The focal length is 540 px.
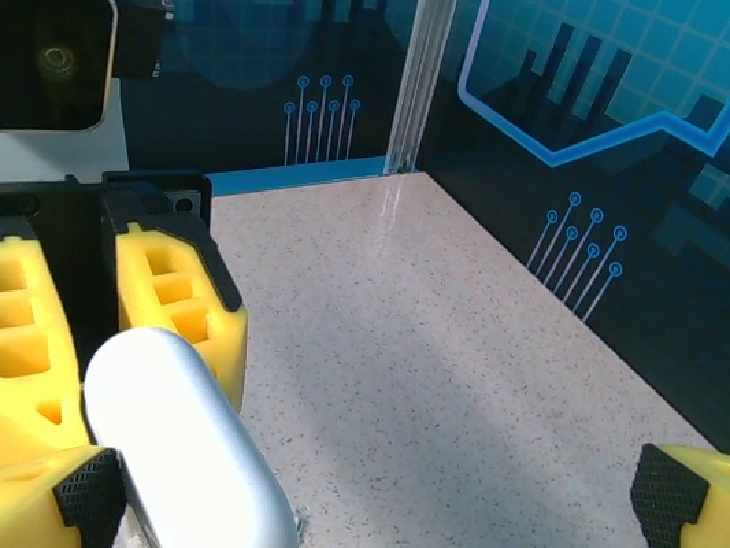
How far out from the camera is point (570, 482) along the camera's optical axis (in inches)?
19.28

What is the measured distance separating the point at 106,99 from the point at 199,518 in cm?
11.1

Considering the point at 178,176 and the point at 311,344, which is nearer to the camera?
the point at 178,176

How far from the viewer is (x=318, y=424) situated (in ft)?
1.62

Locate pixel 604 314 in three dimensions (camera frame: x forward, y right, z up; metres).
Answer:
(0.645, 0.291, -0.049)

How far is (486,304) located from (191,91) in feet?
1.58

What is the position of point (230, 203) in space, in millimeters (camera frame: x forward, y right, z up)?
(741, -185, 97)

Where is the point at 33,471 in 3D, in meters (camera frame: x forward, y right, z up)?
(0.080, -0.050, -0.030)

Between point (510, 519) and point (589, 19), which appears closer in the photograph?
point (510, 519)

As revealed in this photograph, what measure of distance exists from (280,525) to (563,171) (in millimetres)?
658

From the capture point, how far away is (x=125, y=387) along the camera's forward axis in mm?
101

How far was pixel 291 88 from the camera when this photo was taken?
78.4 cm

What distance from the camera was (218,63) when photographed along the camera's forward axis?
0.71 meters

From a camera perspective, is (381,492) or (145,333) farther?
(381,492)

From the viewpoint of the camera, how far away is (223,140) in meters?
0.79

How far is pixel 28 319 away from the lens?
0.12 metres

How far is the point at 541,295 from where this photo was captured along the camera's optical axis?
70.0cm

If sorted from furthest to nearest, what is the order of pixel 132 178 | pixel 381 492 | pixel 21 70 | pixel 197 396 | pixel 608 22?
pixel 608 22 → pixel 381 492 → pixel 132 178 → pixel 21 70 → pixel 197 396

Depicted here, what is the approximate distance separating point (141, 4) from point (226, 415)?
10.8 centimetres

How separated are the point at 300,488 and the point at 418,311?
0.860 ft

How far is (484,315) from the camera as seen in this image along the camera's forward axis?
2.131 ft

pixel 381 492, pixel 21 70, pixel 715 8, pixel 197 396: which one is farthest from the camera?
pixel 715 8

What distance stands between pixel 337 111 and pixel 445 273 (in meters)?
0.33
